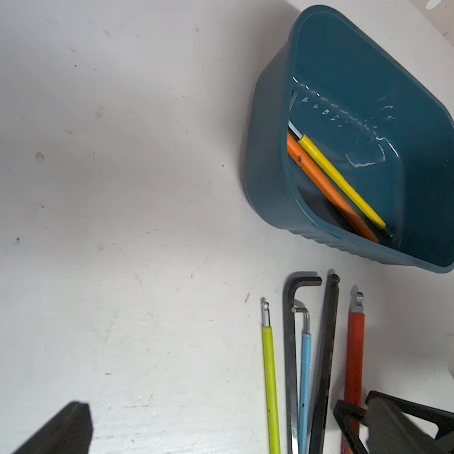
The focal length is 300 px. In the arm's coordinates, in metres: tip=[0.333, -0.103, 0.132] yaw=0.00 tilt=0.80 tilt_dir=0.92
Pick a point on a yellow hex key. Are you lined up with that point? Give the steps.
Yellow hex key: at (341, 178)
Spot straight below the gripper: (131, 347)
Gap right in the picture ≈ 0.184 m
Gap up in the picture ≈ 0.133 m
Picture right, in the arm's axes = (cos(yaw), sin(yaw)) = (cos(0.00), sin(0.00)) = (1.000, 0.000)
Picture up, in the arm's axes = (-sin(yaw), cos(yaw)) = (0.000, 1.000)
Move = gap right × picture right + gap up × picture up = 0.184 × (1.000, 0.000) + 0.133 × (0.000, 1.000) = (0.184, 0.133) m
New position = tip + move = (0.333, -0.103) + (0.184, 0.133) = (0.517, 0.030) m
Length of the move = √(0.184² + 0.133²) = 0.227 m
Lined up (within 0.02 m)? 0.227 ≥ 0.02, so no
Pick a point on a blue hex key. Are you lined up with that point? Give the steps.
Blue hex key: at (305, 374)
Spot straight below the gripper: (131, 347)
Gap right in the picture ≈ 0.151 m
Gap up in the picture ≈ -0.035 m
Picture right, in the arm's axes = (cos(yaw), sin(yaw)) = (cos(0.00), sin(0.00)) = (1.000, 0.000)
Picture up, in the arm's axes = (-sin(yaw), cos(yaw)) = (0.000, 1.000)
Move = gap right × picture right + gap up × picture up = 0.151 × (1.000, 0.000) + (-0.035) × (0.000, 1.000) = (0.151, -0.035) m
New position = tip + move = (0.333, -0.103) + (0.151, -0.035) = (0.484, -0.138) m
Length of the move = √(0.151² + (-0.035)²) = 0.155 m
Lined up (within 0.02 m)? 0.155 ≥ 0.02, so no
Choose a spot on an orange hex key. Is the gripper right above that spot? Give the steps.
Orange hex key: at (310, 169)
Spot straight below the gripper: (131, 347)
Gap right in the picture ≈ 0.148 m
Gap up in the picture ≈ 0.135 m
Picture right, in the arm's axes = (cos(yaw), sin(yaw)) = (cos(0.00), sin(0.00)) = (1.000, 0.000)
Picture up, in the arm's axes = (-sin(yaw), cos(yaw)) = (0.000, 1.000)
Move = gap right × picture right + gap up × picture up = 0.148 × (1.000, 0.000) + 0.135 × (0.000, 1.000) = (0.148, 0.135) m
New position = tip + move = (0.333, -0.103) + (0.148, 0.135) = (0.481, 0.032) m
Length of the move = √(0.148² + 0.135²) = 0.200 m
Lined up (within 0.02 m)? 0.200 ≥ 0.02, so no
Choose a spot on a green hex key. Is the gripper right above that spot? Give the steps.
Green hex key: at (271, 398)
Spot straight below the gripper: (131, 347)
Gap right in the picture ≈ 0.113 m
Gap up in the picture ≈ -0.047 m
Picture right, in the arm's axes = (cos(yaw), sin(yaw)) = (cos(0.00), sin(0.00)) = (1.000, 0.000)
Picture up, in the arm's axes = (-sin(yaw), cos(yaw)) = (0.000, 1.000)
Move = gap right × picture right + gap up × picture up = 0.113 × (1.000, 0.000) + (-0.047) × (0.000, 1.000) = (0.113, -0.047) m
New position = tip + move = (0.333, -0.103) + (0.113, -0.047) = (0.446, -0.150) m
Length of the move = √(0.113² + (-0.047)²) = 0.122 m
Lined up (within 0.02 m)? 0.122 ≥ 0.02, so no
